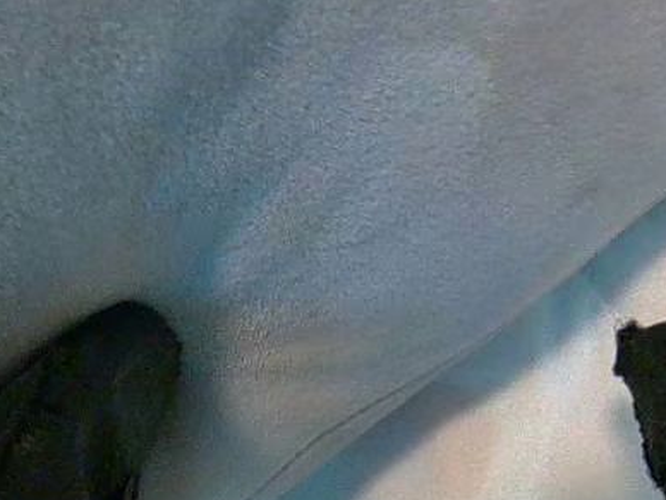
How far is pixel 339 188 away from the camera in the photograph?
0.310 ft

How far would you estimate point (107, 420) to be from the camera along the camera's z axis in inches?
2.95

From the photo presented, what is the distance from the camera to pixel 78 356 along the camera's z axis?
7.6 centimetres

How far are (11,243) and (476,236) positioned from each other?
0.068 m

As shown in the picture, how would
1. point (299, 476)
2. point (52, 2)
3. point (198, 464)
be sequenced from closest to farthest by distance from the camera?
point (52, 2) < point (198, 464) < point (299, 476)

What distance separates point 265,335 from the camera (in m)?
0.106

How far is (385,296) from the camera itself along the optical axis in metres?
0.108

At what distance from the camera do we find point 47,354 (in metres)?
0.078

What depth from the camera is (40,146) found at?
0.070 meters

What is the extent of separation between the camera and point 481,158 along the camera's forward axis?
0.342 feet

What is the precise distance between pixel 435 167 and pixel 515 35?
2.1 cm

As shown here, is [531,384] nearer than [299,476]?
No

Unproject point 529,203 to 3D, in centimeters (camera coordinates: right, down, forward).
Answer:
(3.2, -0.7, 11.7)

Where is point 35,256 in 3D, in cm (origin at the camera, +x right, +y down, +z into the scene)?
(-3.2, 0.1, 7.5)

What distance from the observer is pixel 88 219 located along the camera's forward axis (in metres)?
0.078

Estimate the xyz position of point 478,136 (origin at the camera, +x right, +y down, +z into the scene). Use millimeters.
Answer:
(21, -16, 102)

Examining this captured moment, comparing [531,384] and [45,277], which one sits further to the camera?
[531,384]

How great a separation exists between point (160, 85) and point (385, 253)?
0.138 ft

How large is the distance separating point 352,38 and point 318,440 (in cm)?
7.7

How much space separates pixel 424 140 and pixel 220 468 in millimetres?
66

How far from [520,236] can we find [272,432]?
0.055m

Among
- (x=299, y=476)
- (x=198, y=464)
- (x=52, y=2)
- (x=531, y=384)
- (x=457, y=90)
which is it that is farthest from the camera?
(x=531, y=384)

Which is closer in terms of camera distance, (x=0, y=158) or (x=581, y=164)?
(x=0, y=158)
